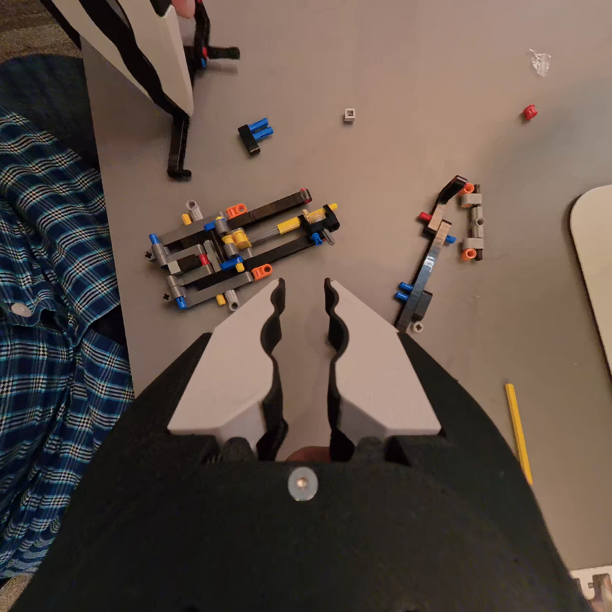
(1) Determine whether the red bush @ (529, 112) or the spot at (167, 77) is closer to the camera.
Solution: spot at (167, 77)
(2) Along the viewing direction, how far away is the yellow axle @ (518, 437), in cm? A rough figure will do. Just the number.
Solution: 19
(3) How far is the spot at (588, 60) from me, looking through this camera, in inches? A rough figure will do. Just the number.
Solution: 8
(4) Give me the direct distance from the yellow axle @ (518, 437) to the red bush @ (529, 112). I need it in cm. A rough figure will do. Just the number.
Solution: 25
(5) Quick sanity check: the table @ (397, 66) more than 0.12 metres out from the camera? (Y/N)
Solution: Y
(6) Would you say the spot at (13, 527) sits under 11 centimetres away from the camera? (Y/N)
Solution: N
